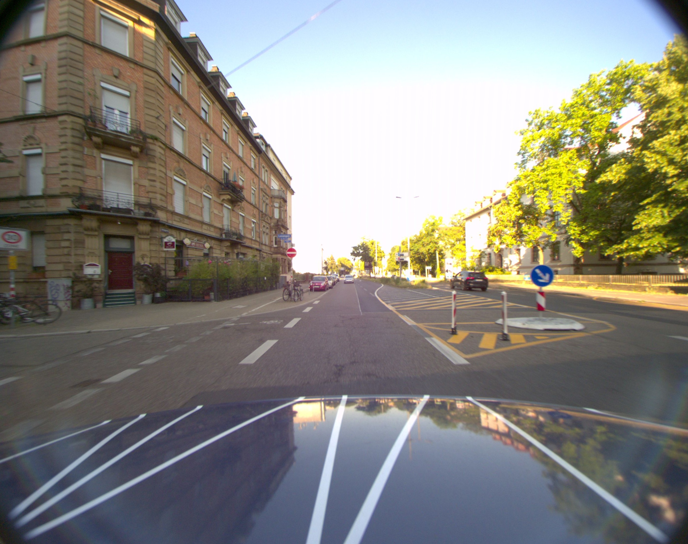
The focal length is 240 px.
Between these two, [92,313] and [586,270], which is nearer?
[92,313]

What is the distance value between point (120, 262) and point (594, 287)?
32.4 meters

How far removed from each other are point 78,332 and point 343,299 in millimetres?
11580

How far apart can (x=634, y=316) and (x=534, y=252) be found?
29.8 meters

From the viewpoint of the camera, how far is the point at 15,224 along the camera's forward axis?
11.4 m

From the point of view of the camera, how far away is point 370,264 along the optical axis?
63.8 m

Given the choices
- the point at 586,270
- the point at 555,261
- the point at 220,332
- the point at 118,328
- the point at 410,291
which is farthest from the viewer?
the point at 555,261

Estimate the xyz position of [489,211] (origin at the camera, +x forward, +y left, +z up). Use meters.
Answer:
(45.48, -27.21, 11.89)

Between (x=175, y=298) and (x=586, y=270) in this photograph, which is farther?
(x=586, y=270)

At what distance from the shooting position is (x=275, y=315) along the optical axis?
10.3 m

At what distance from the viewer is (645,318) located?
29.9ft

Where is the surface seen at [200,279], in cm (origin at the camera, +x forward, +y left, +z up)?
(1327, 798, -27)

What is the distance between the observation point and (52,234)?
1113cm

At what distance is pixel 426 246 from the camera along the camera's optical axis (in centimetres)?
4842

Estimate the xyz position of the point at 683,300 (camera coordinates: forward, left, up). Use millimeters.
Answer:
(13385, -18708, -1427)

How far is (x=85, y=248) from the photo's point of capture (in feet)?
37.0

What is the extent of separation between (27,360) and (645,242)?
28598mm

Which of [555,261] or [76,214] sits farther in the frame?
[555,261]

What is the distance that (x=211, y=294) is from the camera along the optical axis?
46.5 feet

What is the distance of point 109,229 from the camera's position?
11.9 meters

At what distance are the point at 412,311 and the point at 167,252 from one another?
45.2ft

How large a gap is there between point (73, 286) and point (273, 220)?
22062 millimetres

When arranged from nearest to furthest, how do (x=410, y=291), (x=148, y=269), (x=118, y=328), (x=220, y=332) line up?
(x=220, y=332) < (x=118, y=328) < (x=148, y=269) < (x=410, y=291)
